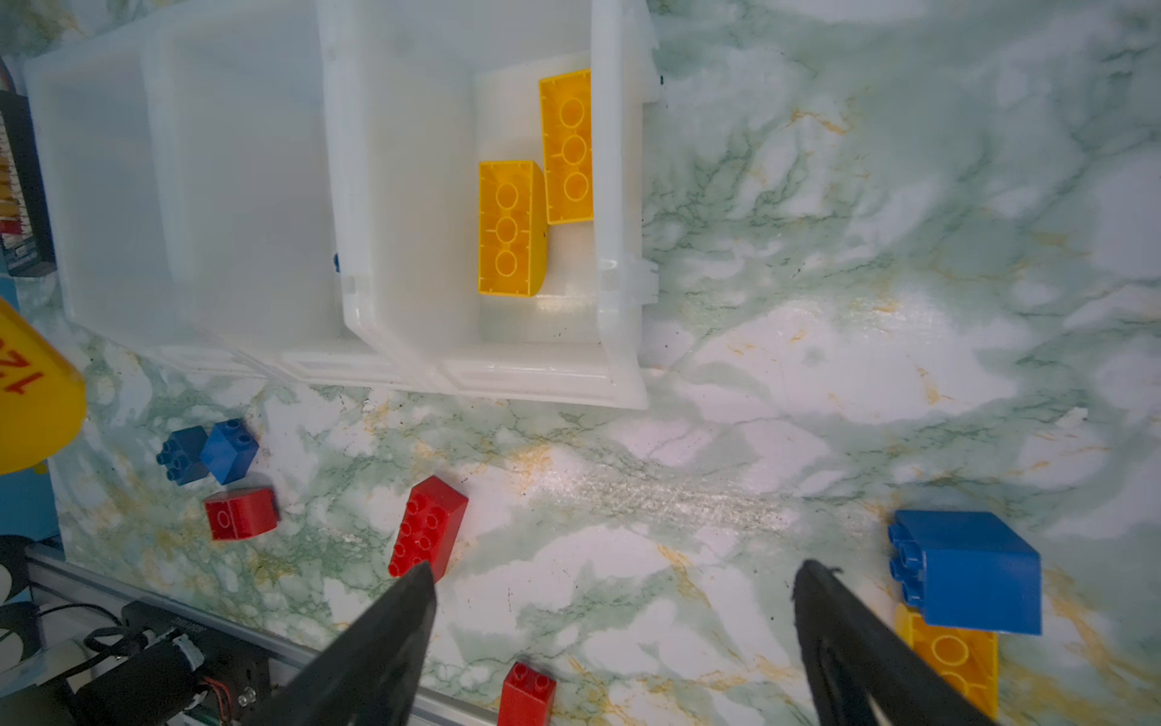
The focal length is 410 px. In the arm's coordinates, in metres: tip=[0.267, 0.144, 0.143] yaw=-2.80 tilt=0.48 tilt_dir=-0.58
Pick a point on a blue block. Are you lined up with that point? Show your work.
Blue block: at (965, 568)
Going straight down, the gripper lands at: (681, 429)
Error right in the picture ≈ 0.115 m
Error up in the picture ≈ -0.037 m
Picture right, in the arm's axes = (cos(yaw), sin(yaw)) = (cos(-2.80), sin(-2.80)) = (-0.942, -0.335)
Picture up, in the arm's axes = (-sin(yaw), cos(yaw)) = (0.335, -0.942)
Move = error right · picture right + error up · picture up = 0.115 · (-0.942, -0.335) + (-0.037) · (0.335, -0.942) = (-0.121, -0.004) m
Target = tip + move = (0.267, 0.144) + (-0.121, -0.004) = (0.146, 0.140) m
Distance to move = √((-0.121)² + (-0.004)²) = 0.121 m
Lined up (within 0.02 m)? 0.121 ≥ 0.02, so no
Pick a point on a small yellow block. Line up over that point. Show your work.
Small yellow block: at (566, 92)
Going straight down, the gripper lands at: (681, 429)
Error right in the picture ≈ -0.053 m
Error up in the picture ≈ 0.158 m
Picture right, in the arm's axes = (cos(yaw), sin(yaw)) = (cos(-2.80), sin(-2.80)) = (-0.942, -0.335)
Picture up, in the arm's axes = (-sin(yaw), cos(yaw)) = (0.335, -0.942)
Move = error right · picture right + error up · picture up = -0.053 · (-0.942, -0.335) + 0.158 · (0.335, -0.942) = (0.103, -0.131) m
Target = tip + move = (0.267, 0.144) + (0.103, -0.131) = (0.370, 0.013) m
Distance to move = √(0.103² + (-0.131)²) = 0.167 m
Lined up already (within 0.02 m)? 0.167 ≥ 0.02, so no
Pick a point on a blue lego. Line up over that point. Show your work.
Blue lego: at (179, 457)
Going straight down, the gripper lands at: (681, 429)
Error right in the picture ≈ -0.409 m
Error up in the picture ≈ -0.049 m
Picture right, in the arm's axes = (cos(yaw), sin(yaw)) = (cos(-2.80), sin(-2.80)) = (-0.942, -0.335)
Picture up, in the arm's axes = (-sin(yaw), cos(yaw)) = (0.335, -0.942)
Move = error right · picture right + error up · picture up = -0.409 · (-0.942, -0.335) + (-0.049) · (0.335, -0.942) = (0.369, 0.183) m
Target = tip + move = (0.267, 0.144) + (0.369, 0.183) = (0.636, 0.327) m
Distance to move = √(0.369² + 0.183²) = 0.412 m
Lined up already (within 0.02 m)? 0.412 ≥ 0.02, so no
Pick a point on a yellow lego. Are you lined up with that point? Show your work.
Yellow lego: at (514, 225)
Going straight down, the gripper lands at: (681, 429)
Error right in the picture ≈ -0.085 m
Error up in the picture ≈ 0.102 m
Picture right, in the arm's axes = (cos(yaw), sin(yaw)) = (cos(-2.80), sin(-2.80)) = (-0.942, -0.335)
Picture up, in the arm's axes = (-sin(yaw), cos(yaw)) = (0.335, -0.942)
Move = error right · picture right + error up · picture up = -0.085 · (-0.942, -0.335) + 0.102 · (0.335, -0.942) = (0.114, -0.068) m
Target = tip + move = (0.267, 0.144) + (0.114, -0.068) = (0.381, 0.076) m
Distance to move = √(0.114² + (-0.068)²) = 0.133 m
Lined up (within 0.02 m)? 0.133 ≥ 0.02, so no
